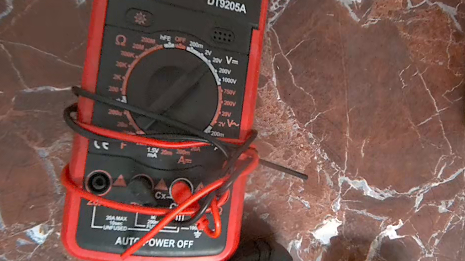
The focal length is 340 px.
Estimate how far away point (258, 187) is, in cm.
21.6
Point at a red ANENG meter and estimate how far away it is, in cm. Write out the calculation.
Position in the image: (165, 159)
Opposite edges: (85, 61), (258, 73)
Size in the image = √((258 - 85)² + (73 - 61)²) = 173 px
Actual size ≈ 8.4 cm
Depth = focal length × actual size / size in the image = 340 × 8.4 / 173 = 16.5 cm
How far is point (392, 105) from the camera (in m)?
0.241
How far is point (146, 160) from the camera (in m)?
0.163
